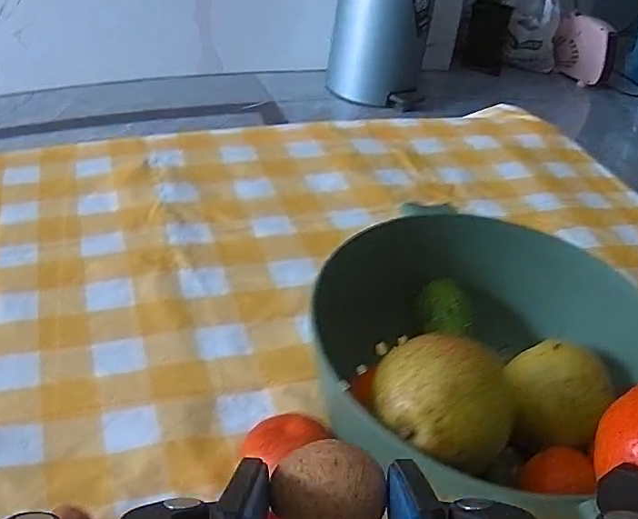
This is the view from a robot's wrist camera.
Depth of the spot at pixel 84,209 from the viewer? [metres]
Estimated at 0.49 meters.
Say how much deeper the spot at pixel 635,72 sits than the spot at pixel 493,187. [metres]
Roughly 1.74 meters.
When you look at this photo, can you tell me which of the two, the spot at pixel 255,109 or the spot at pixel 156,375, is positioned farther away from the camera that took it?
It's the spot at pixel 255,109.
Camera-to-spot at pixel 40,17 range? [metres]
1.49 meters, roughly.
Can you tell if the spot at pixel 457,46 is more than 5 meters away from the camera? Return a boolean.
False
